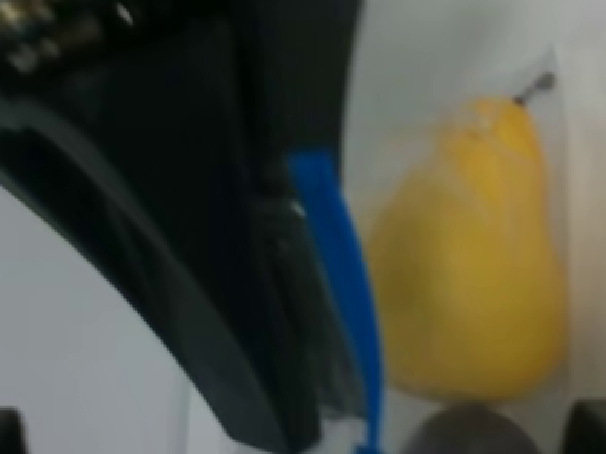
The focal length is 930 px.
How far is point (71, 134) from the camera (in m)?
0.112
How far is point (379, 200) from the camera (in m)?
0.261
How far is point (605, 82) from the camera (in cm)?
28.2
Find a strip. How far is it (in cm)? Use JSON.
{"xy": [342, 298], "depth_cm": 12.9}
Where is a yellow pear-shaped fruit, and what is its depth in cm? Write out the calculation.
Position in the image: (470, 269)
Edges: (442, 129), (487, 399)
Size in pixels = sqrt((487 - 442)^2 + (399 - 129)^2) = 274 px
Physical size ≈ 7.6 cm
Depth = focal length * physical size / size in pixels = 930 * 7.6 / 274 = 25.8 cm
